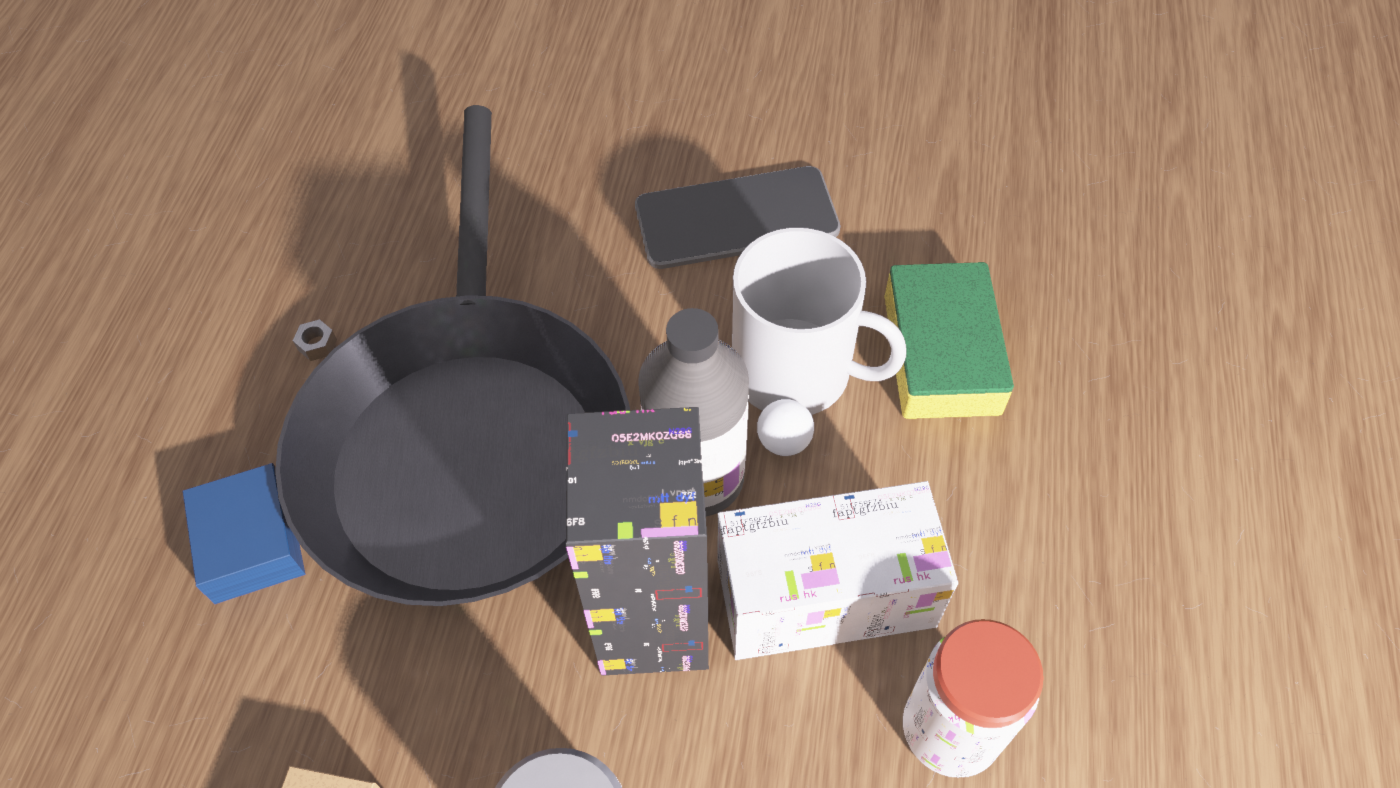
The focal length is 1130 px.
Quick one: depth of pixel (604, 505), in inches? Leave out the unit.
Answer:
22.1
Would the jar at (972, 697) be more than 17 inches from the camera in this shot? Yes or no?
Answer:
yes
Which one's further back, the mug at (803, 297) or the box at (833, 569)?
Answer:
mug
In this picture, how far from the camera is the sponge at (949, 340), in inches? Leave out the unit.
Answer:
32.0
Work out whether pixel (759, 354) or pixel (442, 64) is the more distant one.
Answer:
pixel (442, 64)
